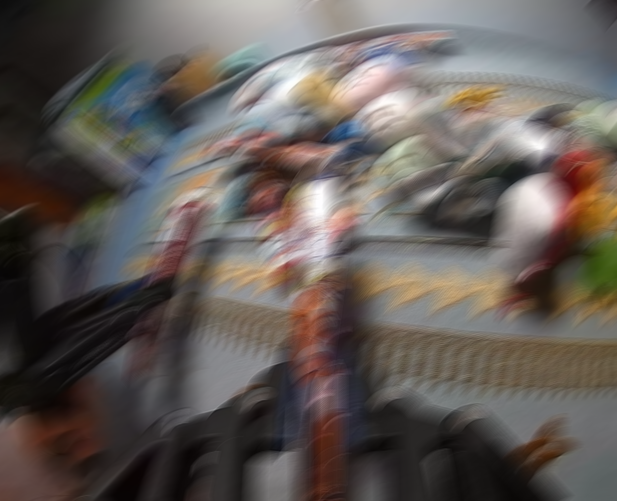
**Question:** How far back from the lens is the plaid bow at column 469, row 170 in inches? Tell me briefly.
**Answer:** Roughly 4.8 inches from the viewpoint.

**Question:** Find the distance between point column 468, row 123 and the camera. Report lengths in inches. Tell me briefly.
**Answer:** About 4.6 inches.

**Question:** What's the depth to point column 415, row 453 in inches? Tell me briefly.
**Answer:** 1.8 inches, roughly.

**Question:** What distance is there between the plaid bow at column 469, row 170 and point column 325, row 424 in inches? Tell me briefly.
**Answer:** Somewhere around 5.7 inches.

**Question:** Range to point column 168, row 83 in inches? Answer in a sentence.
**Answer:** I'd say 13.6 inches.

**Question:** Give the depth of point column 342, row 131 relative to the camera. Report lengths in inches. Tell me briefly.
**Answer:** Close to 8.0 inches.

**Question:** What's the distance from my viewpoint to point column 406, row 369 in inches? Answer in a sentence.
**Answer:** It's 5.4 inches away.

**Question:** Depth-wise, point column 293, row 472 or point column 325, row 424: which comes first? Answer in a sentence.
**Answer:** Point column 325, row 424 is the nearer one.

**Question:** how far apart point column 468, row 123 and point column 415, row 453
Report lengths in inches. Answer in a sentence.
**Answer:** That's roughly 6.2 inches.

